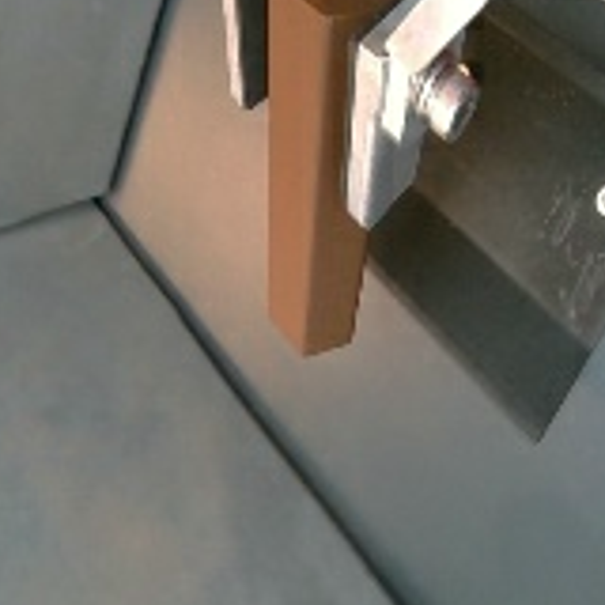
Which of these two is further from the camera: the spot at (531, 519), the spot at (107, 9)?
Answer:
the spot at (107, 9)
Compared with the spot at (535, 172), is the spot at (164, 391) closer to the camera? Reply YES or NO.
Answer:
NO
How far apart are the spot at (535, 172) and the spot at (164, 391) in real space, point to point?
Answer:
241 mm
So how far is the spot at (107, 372) from the spot at (107, 9)?
Answer:
176 mm
Work out how far the spot at (293, 572) is from the camera's viewpoint.
Answer:
339 mm
The spot at (224, 149) is how far from the camera?
Answer:
364 mm
